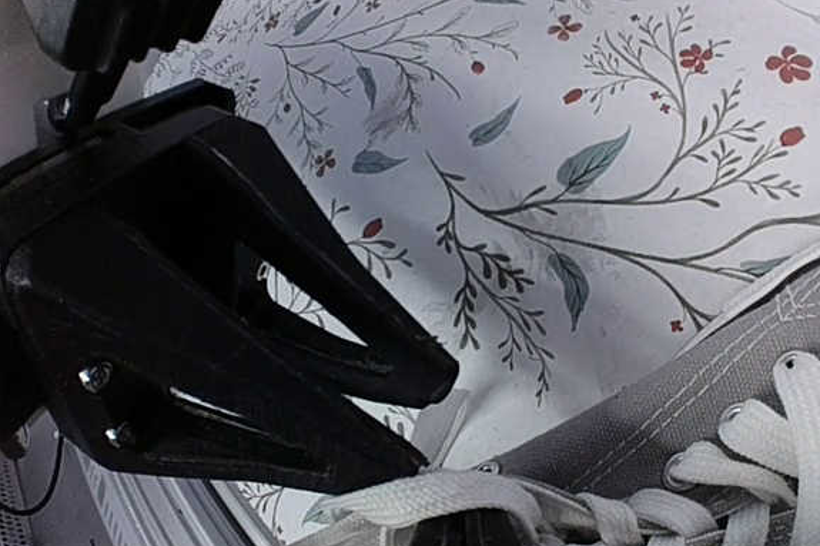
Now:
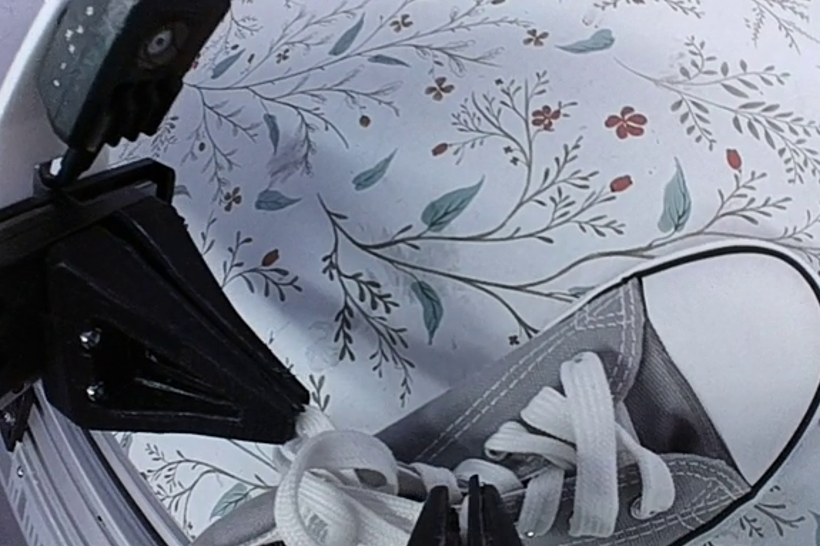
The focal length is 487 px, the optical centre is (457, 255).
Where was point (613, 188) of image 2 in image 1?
[784, 142]
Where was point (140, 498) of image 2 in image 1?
[224, 494]
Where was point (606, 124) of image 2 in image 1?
[767, 66]
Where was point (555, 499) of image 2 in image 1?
[759, 544]
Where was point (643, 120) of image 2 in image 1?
[808, 62]
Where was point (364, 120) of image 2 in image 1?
[477, 66]
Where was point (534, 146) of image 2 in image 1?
[686, 91]
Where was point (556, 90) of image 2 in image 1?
[704, 27]
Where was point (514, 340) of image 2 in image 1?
[676, 325]
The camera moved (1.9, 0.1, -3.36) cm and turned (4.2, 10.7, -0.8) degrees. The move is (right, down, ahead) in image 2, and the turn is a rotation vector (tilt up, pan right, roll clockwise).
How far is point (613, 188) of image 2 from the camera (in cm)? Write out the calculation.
Match in image 1: (784, 142)
Lens distortion: too large to triangulate
Depth ~ 18.5 cm
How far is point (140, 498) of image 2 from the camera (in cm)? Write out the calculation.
Match in image 1: (224, 494)
Lens distortion: too large to triangulate
Depth ~ 21.9 cm
